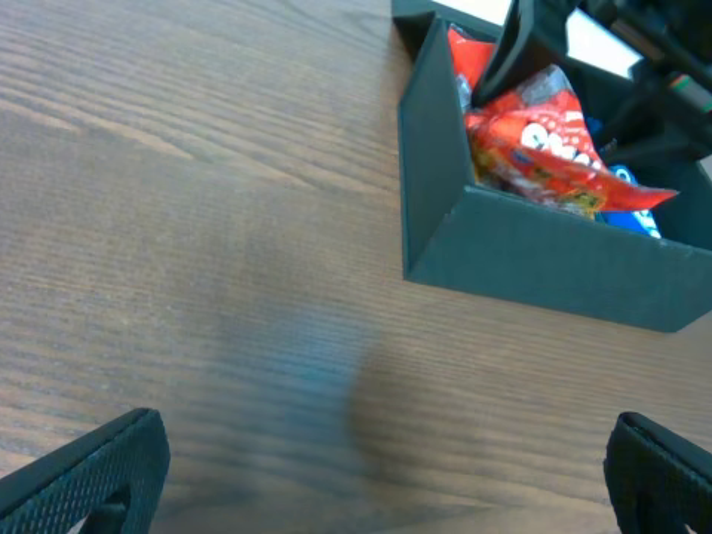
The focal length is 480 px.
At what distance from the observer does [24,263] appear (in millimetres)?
226

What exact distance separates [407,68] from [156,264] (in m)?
0.31

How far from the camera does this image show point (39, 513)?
0.07 meters

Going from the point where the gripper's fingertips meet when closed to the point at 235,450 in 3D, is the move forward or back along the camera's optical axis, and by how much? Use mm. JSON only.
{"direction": "forward", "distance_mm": 108}

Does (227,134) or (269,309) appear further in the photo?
(227,134)

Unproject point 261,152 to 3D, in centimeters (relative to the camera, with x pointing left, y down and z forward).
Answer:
(6.1, -7.5, 31.7)

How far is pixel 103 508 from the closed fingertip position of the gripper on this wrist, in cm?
5.0

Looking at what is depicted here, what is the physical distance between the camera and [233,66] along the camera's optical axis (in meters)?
0.36

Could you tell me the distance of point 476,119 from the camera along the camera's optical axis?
27.3 cm

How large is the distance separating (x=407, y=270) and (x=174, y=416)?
0.480ft

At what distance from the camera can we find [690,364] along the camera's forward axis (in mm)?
313

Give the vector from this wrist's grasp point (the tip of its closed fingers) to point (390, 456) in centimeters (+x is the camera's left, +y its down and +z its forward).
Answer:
(-1.1, 5.3, 12.4)

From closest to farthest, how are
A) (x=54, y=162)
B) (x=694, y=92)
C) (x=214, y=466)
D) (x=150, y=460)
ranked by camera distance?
1. (x=150, y=460)
2. (x=214, y=466)
3. (x=694, y=92)
4. (x=54, y=162)

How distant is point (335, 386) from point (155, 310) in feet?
0.30

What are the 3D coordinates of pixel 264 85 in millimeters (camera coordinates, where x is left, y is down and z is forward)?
(67, -135, 362)

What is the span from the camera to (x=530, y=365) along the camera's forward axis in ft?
0.90

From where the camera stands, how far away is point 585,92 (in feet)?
1.23

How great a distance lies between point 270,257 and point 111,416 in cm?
10.9

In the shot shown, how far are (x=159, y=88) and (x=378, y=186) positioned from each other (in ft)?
0.52

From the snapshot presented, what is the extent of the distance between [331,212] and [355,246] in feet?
0.09

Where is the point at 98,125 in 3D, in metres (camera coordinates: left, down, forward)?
(0.150, -0.083, 0.290)

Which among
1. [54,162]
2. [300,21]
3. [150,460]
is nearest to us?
[150,460]

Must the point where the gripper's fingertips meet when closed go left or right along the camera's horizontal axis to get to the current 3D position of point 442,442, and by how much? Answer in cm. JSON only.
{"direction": "right", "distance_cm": 3.7}

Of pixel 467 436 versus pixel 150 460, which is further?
pixel 467 436

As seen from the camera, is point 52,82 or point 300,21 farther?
point 300,21

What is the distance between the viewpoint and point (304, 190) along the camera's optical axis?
0.31 meters

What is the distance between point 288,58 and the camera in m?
0.39
